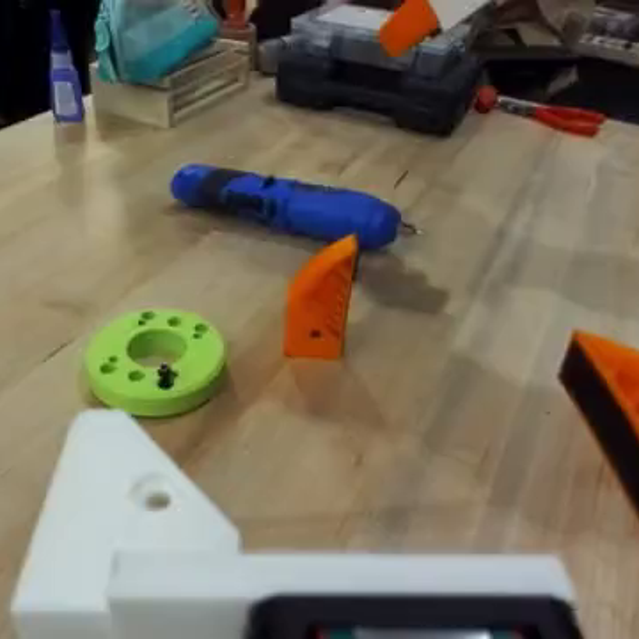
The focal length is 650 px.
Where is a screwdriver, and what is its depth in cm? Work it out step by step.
Location: (320, 212)
Opposite edges: (173, 181), (418, 231)
Size in pixels = √((418 - 173)² + (231 - 181)²) = 250 px
Actual size ≈ 22.8 cm
Distance = focal length × actual size / size in pixels = 650 × 22.8 / 250 = 59.3 cm
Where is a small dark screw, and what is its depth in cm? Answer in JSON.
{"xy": [165, 373], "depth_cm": 38.8}
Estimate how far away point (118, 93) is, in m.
0.76
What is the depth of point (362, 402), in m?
0.41
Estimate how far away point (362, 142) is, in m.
0.75
